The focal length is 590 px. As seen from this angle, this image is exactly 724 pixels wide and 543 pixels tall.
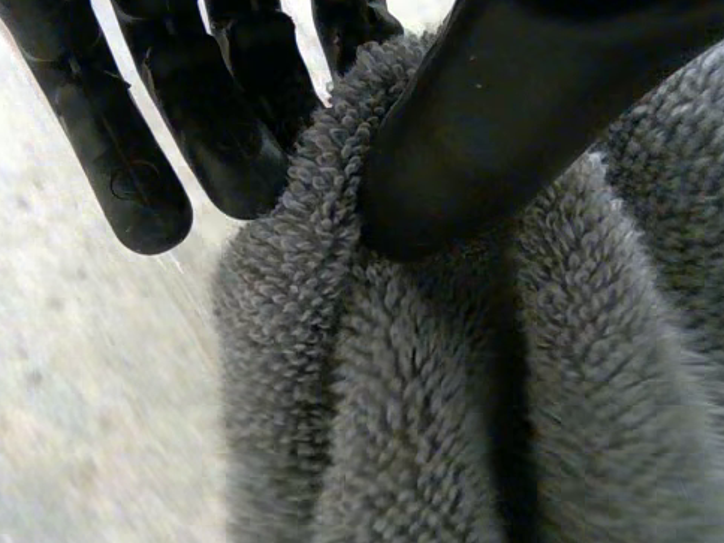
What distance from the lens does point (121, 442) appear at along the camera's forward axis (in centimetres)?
44.7

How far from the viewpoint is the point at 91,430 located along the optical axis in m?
0.442

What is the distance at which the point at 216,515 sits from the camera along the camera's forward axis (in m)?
0.453

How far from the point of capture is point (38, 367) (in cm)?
44.4

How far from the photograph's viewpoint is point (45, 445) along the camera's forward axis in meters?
0.428

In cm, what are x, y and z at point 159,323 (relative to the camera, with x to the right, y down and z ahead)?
(-17.2, 4.4, 49.0)

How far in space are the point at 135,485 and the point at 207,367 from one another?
104 mm

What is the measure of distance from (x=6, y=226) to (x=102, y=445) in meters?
0.201

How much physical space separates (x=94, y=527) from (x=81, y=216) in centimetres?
25.3

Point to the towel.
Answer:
[470, 418]

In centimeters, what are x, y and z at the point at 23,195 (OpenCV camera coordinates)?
(-29.4, -6.6, 48.7)

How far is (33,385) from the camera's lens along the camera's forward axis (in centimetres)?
43.9

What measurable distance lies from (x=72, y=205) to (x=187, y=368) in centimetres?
17.8

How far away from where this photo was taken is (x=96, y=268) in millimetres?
488

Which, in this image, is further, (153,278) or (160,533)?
(153,278)

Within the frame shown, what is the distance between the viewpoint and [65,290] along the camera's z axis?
1.549 feet
